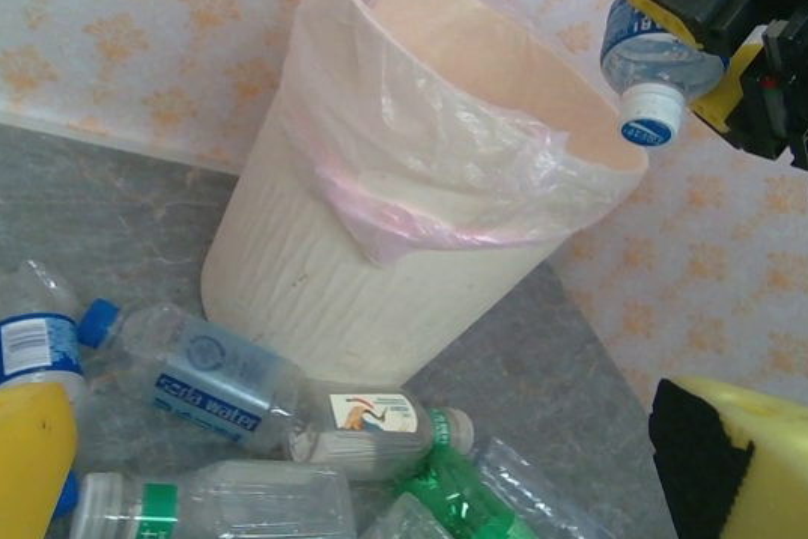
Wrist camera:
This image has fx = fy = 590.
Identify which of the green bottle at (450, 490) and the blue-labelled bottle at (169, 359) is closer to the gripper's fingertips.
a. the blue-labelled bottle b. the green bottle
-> a. the blue-labelled bottle
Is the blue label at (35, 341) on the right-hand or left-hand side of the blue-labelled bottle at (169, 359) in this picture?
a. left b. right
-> a. left
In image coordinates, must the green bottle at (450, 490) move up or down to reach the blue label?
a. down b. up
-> b. up
